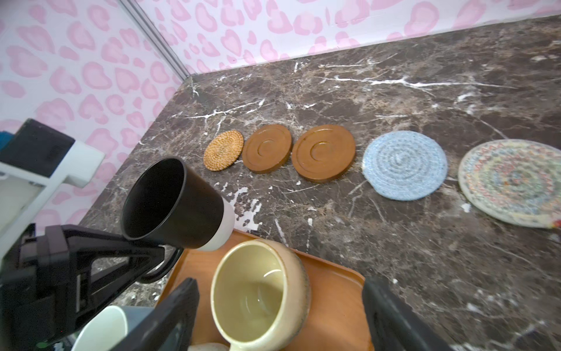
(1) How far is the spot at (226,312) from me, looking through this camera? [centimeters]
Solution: It's 20.5 centimeters away.
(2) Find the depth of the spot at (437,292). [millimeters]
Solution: About 208 millimeters.
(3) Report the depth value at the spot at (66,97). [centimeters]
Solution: 54.5 centimeters or so.
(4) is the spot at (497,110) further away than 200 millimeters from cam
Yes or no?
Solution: yes
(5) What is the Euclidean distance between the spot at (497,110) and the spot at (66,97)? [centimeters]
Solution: I'd say 94.0 centimeters.
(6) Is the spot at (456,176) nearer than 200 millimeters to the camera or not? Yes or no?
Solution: no
